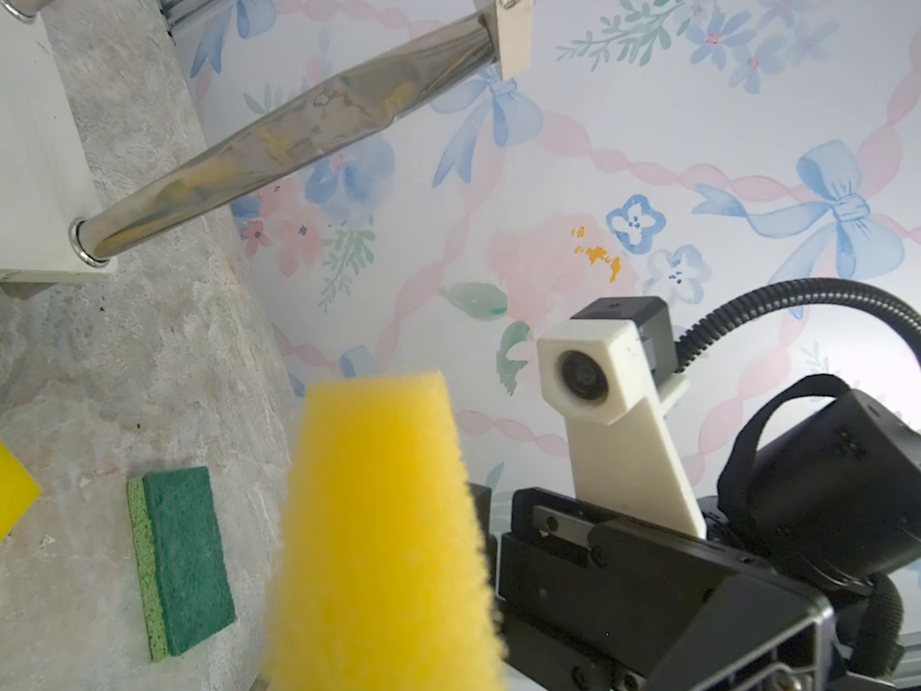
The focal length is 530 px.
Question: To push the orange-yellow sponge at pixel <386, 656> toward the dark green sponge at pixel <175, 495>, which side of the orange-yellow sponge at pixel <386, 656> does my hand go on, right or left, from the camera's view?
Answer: Right.

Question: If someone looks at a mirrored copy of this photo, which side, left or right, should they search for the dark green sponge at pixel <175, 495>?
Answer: Right.

